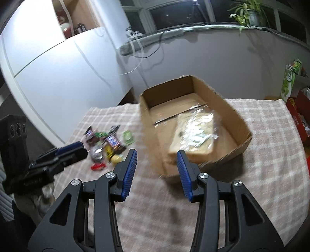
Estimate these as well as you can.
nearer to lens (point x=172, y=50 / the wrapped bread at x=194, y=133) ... the wrapped bread at x=194, y=133
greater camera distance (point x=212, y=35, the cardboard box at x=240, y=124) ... point x=212, y=35
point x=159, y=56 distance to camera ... 631 millimetres
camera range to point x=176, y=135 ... 226 millimetres
